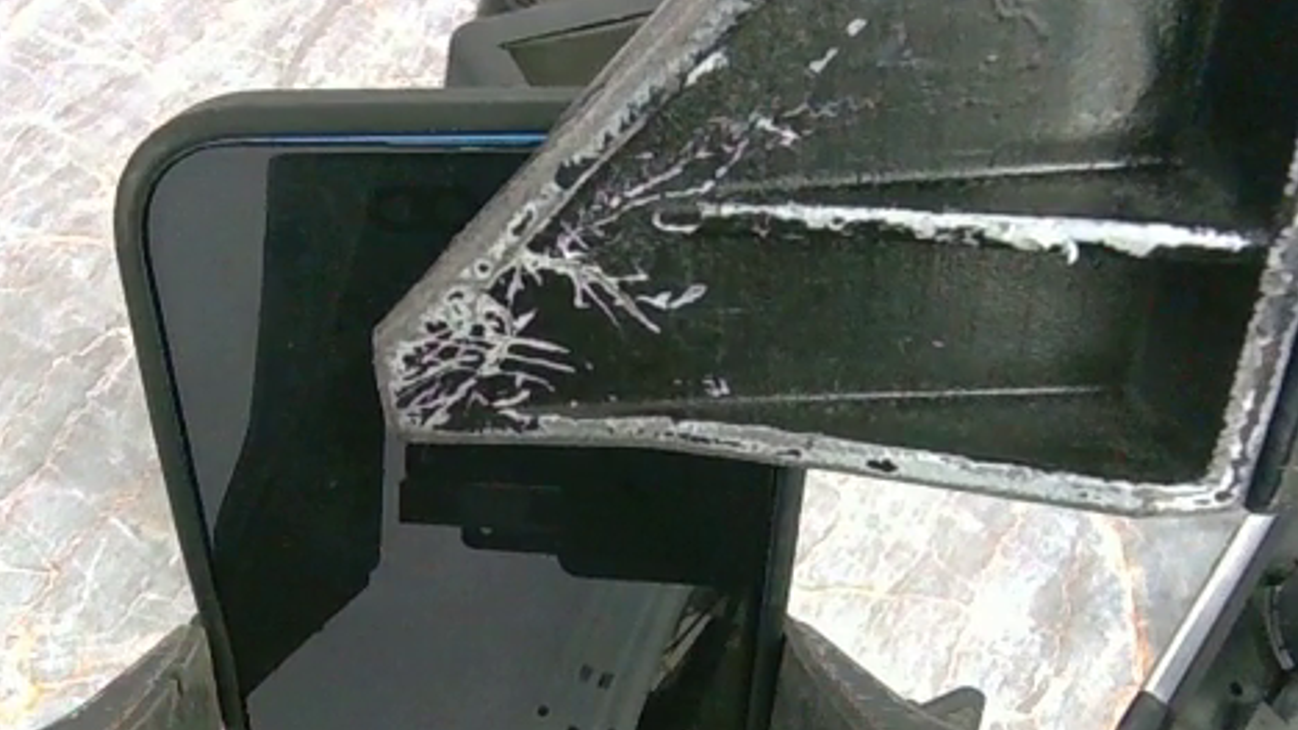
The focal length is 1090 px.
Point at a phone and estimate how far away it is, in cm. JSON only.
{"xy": [495, 653], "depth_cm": 13.8}
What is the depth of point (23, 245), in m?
0.38
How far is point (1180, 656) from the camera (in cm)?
44.5
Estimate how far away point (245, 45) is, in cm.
42.7
